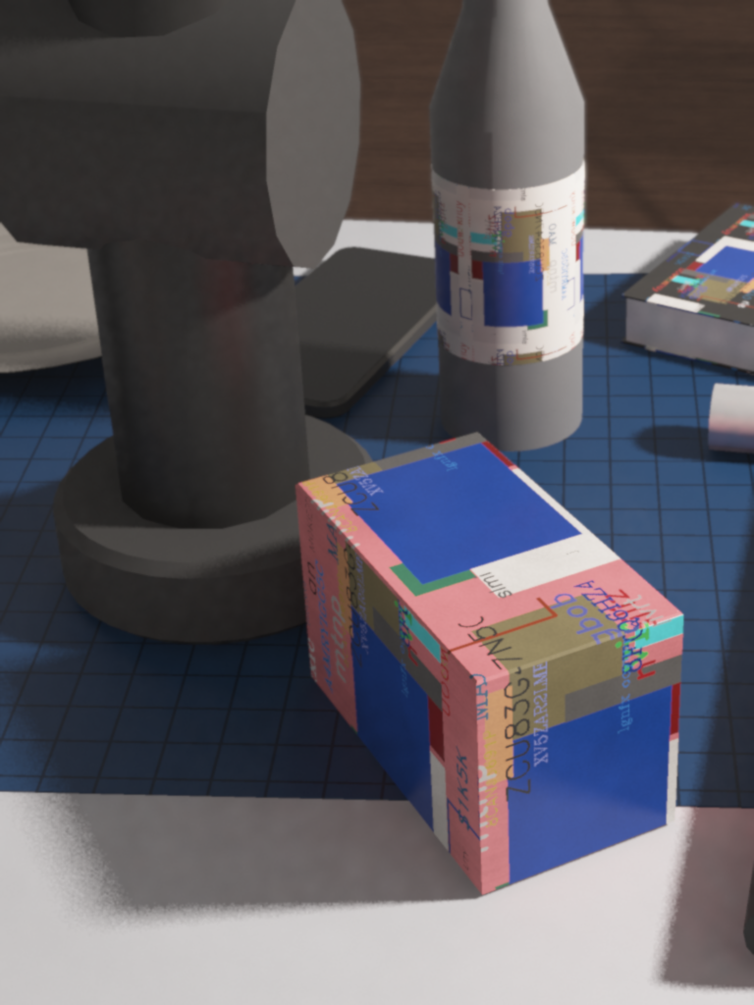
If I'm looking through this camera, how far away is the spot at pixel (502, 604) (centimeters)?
54.6
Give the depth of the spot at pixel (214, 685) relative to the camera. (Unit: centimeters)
65.0
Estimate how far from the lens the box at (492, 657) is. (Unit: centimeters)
52.4
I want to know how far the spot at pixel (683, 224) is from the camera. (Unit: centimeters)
298.0
